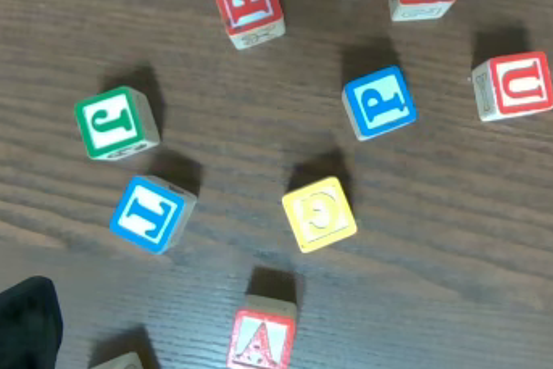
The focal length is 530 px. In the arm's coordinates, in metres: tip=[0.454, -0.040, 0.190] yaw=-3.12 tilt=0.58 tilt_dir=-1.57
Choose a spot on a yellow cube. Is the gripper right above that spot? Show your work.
Yellow cube: at (315, 203)
Spot straight below the gripper: (299, 231)
Gap right in the image ≈ 0.007 m
Gap up in the image ≈ 0.014 m
Image right, in the arm's axes = (cos(yaw), sin(yaw)) = (cos(-3.12), sin(-3.12)) = (-1.000, -0.022)
Image up, in the arm's axes = (-sin(yaw), cos(yaw)) = (0.022, -1.000)
Move = gap right · image right + gap up · image up = 0.007 · (-1.000, -0.022) + 0.014 · (0.022, -1.000) = (-0.007, -0.014) m
Target = tip + move = (0.454, -0.040) + (-0.007, -0.014) = (0.447, -0.054) m
Length of the move = √((-0.007)² + (-0.014)²) = 0.016 m
Lined up (within 0.02 m)? 0.016 < 0.02, so yes
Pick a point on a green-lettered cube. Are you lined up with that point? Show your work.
Green-lettered cube: at (115, 113)
Spot straight below the gripper: (299, 231)
Gap right in the image ≈ -0.095 m
Gap up in the image ≈ 0.057 m
Image right, in the arm's axes = (cos(yaw), sin(yaw)) = (cos(-3.12), sin(-3.12)) = (-1.000, -0.022)
Image up, in the arm's axes = (-sin(yaw), cos(yaw)) = (0.022, -1.000)
Move = gap right · image right + gap up · image up = -0.095 · (-1.000, -0.022) + 0.057 · (0.022, -1.000) = (0.096, -0.055) m
Target = tip + move = (0.454, -0.040) + (0.096, -0.055) = (0.550, -0.095) m
Length of the move = √(0.096² + (-0.055)²) = 0.111 m
Lined up (within 0.02 m)? 0.111 ≥ 0.02, so no
